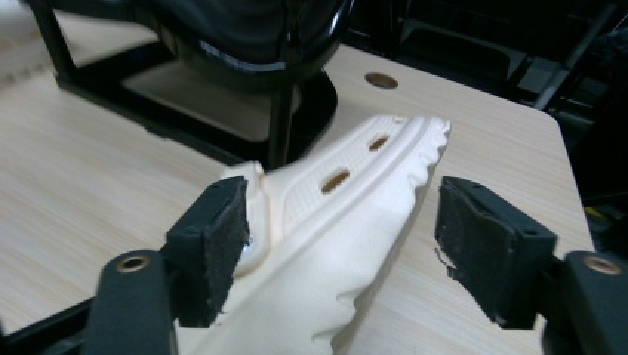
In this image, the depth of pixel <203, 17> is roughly 222 millimetres.
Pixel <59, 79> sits 324 millimetres from the camera.
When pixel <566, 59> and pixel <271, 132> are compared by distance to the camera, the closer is pixel <271, 132>.
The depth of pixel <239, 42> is 215 millimetres.
